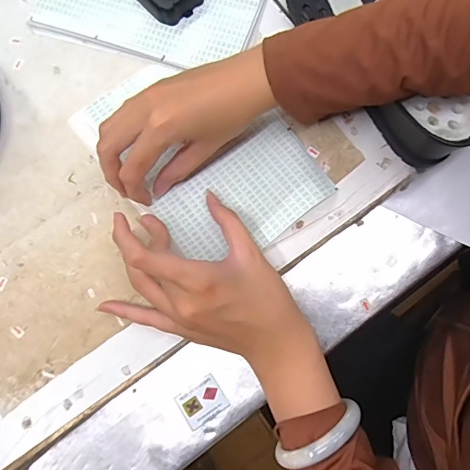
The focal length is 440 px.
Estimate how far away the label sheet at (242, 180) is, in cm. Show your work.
Endpoints: (176, 250), (309, 153)
Physical size ≈ 14.0 cm
Size in the image = √((309 − 176)² + (250 − 153)²) = 165 px
Depth = focal length × physical size ÷ size in the image = 440 × 14.0 ÷ 165 = 37.3 cm
